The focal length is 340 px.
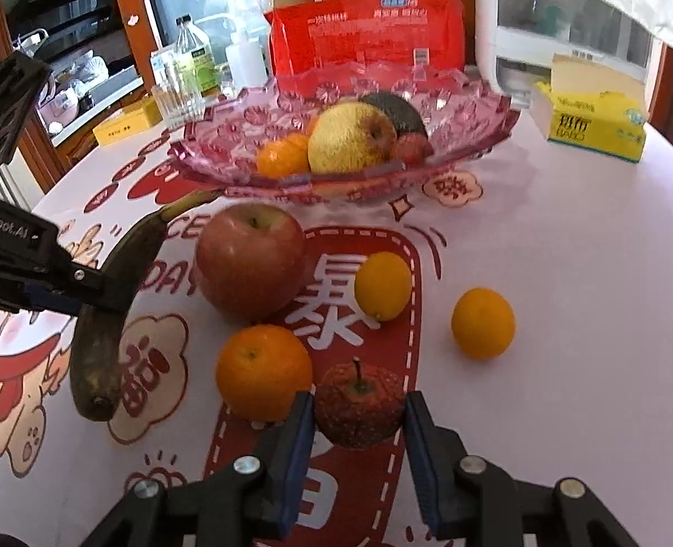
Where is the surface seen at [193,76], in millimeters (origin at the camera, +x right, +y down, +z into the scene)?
(-279, -390, 539)

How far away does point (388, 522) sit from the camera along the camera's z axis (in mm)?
113

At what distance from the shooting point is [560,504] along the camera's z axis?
51 millimetres

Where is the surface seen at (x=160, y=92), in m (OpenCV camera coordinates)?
(-0.307, -0.322, 0.471)

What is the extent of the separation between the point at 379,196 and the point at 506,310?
148 millimetres

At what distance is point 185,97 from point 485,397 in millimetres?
628

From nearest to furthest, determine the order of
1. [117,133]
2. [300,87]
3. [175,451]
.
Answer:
1. [175,451]
2. [300,87]
3. [117,133]

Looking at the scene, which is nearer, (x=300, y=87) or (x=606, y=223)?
(x=606, y=223)

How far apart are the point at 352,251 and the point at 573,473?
0.186 m

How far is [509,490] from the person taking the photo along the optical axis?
0.058 m

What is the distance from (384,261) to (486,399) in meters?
0.088

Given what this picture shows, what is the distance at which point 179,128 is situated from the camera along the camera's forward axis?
1.631 ft

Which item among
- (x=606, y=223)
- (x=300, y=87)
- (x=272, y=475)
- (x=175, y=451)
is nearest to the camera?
(x=272, y=475)

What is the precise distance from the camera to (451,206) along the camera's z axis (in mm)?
245

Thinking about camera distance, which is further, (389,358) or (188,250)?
(188,250)

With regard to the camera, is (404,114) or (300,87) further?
(300,87)

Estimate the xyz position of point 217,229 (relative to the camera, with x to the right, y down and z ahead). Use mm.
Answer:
(-63, -24, 171)

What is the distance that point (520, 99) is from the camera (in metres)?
0.380

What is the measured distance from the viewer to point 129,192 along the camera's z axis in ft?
1.190

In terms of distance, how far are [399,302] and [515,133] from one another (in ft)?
0.952

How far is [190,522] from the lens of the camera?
58 millimetres

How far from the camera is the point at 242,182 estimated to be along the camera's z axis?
17.1 centimetres

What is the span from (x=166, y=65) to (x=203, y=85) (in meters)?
0.129
